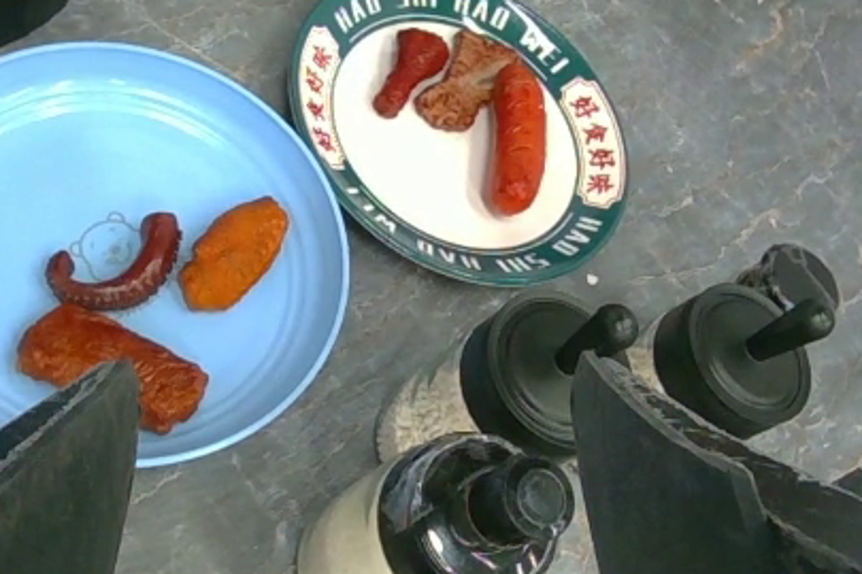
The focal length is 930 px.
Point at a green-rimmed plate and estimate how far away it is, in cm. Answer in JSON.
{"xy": [407, 166], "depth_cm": 48.6}
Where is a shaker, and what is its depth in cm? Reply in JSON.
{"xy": [424, 549], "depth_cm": 28.9}
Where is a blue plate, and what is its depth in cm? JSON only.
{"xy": [79, 134], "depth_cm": 42.1}
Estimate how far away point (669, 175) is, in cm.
56.6
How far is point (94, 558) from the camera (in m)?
0.12
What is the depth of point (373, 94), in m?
0.50
